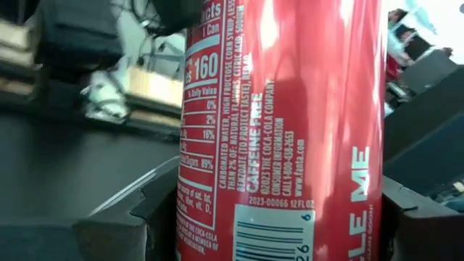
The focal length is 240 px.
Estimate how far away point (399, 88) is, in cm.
261.8
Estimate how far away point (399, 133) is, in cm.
108.5
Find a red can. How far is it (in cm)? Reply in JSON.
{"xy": [290, 130], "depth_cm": 5.7}
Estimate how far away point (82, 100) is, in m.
0.335
